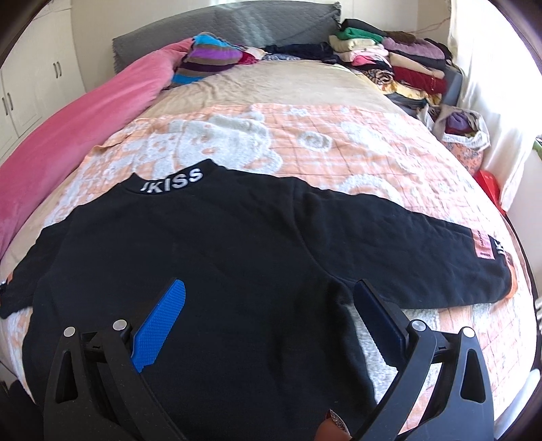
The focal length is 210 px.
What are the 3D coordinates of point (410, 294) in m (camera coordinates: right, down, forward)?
(0.133, 0.070, 0.157)

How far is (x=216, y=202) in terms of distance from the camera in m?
0.243

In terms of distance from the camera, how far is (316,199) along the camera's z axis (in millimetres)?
240

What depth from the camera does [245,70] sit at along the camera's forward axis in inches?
36.27

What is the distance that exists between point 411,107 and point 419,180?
4.475 ft

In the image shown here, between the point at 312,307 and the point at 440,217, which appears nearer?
the point at 312,307

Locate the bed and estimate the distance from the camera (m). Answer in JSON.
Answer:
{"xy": [305, 88], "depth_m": 0.641}

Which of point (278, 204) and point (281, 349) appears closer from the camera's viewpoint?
point (281, 349)

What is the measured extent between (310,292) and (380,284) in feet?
0.225

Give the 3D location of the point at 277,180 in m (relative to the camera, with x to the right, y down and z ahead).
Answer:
(0.009, -0.050, 0.260)

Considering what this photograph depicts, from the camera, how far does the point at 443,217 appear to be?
0.764 ft

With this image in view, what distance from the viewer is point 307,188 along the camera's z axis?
259mm

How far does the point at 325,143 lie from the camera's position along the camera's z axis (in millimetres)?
351

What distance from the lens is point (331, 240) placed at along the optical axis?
0.208 meters

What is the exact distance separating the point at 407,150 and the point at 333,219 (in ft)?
0.969

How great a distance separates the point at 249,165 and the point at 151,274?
8.25 inches

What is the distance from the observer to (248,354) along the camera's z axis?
0.454 feet

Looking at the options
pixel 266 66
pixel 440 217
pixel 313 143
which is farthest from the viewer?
pixel 266 66
